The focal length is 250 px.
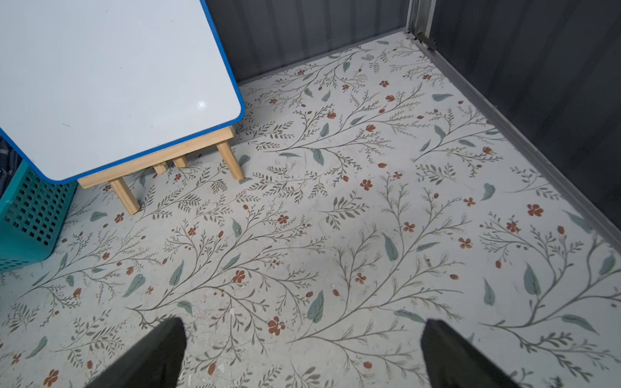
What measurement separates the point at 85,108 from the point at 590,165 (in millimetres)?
626

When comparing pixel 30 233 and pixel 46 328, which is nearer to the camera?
pixel 46 328

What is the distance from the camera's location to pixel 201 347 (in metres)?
0.299

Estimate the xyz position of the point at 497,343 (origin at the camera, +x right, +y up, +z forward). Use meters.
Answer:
(0.188, -0.140, 0.261)

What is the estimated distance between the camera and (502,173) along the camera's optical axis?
1.144 feet

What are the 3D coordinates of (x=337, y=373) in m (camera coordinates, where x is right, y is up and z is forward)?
(0.027, -0.172, 0.265)

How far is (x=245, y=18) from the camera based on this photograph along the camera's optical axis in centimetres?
47.0

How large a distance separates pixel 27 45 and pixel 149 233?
25.3cm

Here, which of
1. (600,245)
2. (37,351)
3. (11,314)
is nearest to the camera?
(600,245)

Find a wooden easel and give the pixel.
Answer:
[229, 160]

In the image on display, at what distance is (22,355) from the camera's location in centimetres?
32.9

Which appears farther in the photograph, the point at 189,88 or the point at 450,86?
the point at 450,86

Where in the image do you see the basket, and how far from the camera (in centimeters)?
(28, 217), 37.0 centimeters

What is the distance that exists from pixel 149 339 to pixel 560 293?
1.216 ft

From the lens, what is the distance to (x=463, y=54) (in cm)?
47.3

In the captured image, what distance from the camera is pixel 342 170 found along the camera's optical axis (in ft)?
1.316

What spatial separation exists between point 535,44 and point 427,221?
0.269 meters

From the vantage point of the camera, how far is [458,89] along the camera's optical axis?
45.0 centimetres

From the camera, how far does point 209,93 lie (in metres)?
0.318
